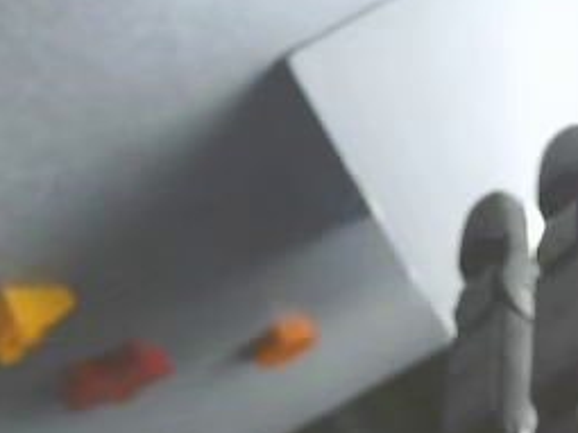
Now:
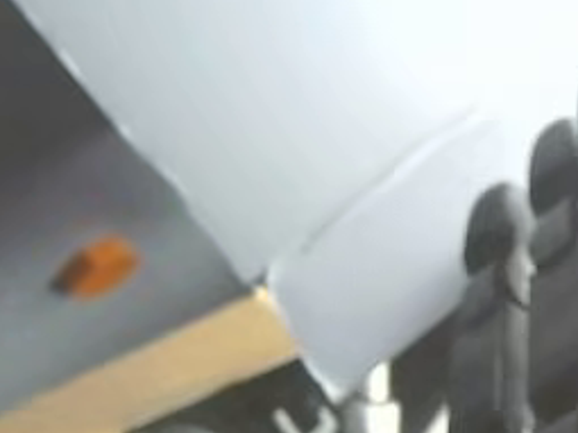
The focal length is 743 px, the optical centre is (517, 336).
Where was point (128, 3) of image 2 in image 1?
[434, 164]
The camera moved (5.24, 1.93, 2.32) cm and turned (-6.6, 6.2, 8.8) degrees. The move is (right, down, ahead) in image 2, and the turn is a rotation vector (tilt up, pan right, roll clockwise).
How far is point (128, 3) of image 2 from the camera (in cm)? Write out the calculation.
Same point in image 1: (434, 164)
Lens distortion: small
With the camera's turn undone = (434, 164) rotated by (6.6, -6.2, -8.8) degrees = (313, 89)
Parallax in x = 313 - 128 = 185 px
Pixels from centre = 313 - 517 = -204 px
Depth = (focal length * move right - pixels from centre * move ahead) / parallax = (743 * 5.24 - (-204) * 2.32) / 185 = (3893.32 - (-473.28)) / 185 = 4366.6 / 185 = 23.6 cm
